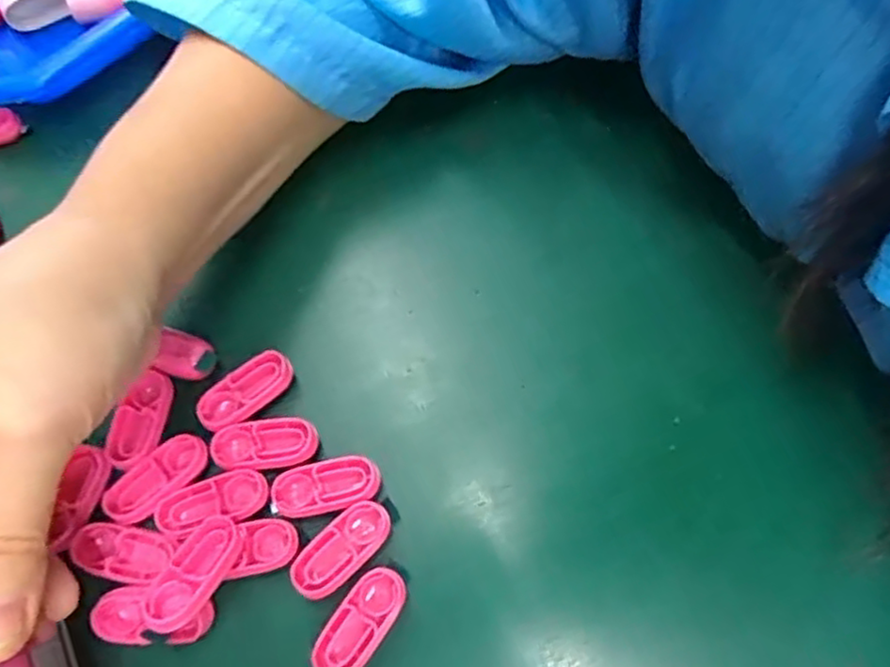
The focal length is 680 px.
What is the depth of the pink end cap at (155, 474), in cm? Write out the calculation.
Opposite edges: (109, 518), (204, 441)
Actual size ≈ 4.0 cm
Apparent size = √((204 − 109)² + (518 − 441)²) = 122 px
Distance from the camera = focal length × actual size ÷ apparent size = 680 × 4.0 ÷ 122 = 22.3 cm
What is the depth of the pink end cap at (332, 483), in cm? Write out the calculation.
Opposite edges: (270, 499), (380, 475)
Actual size ≈ 3.7 cm
Apparent size = √((380 − 270)² + (499 − 475)²) = 113 px
Distance from the camera = focal length × actual size ÷ apparent size = 680 × 3.7 ÷ 113 = 22.3 cm
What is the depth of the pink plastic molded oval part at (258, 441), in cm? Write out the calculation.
Opposite edges: (210, 450), (319, 439)
Actual size ≈ 3.7 cm
Apparent size = √((319 − 210)² + (450 − 439)²) = 110 px
Distance from the camera = focal length × actual size ÷ apparent size = 680 × 3.7 ÷ 110 = 22.9 cm
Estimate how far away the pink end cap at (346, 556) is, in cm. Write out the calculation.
Opposite edges: (297, 591), (384, 507)
Actual size ≈ 3.8 cm
Apparent size = √((384 − 297)² + (591 − 507)²) = 121 px
Distance from the camera = focal length × actual size ÷ apparent size = 680 × 3.8 ÷ 121 = 21.4 cm
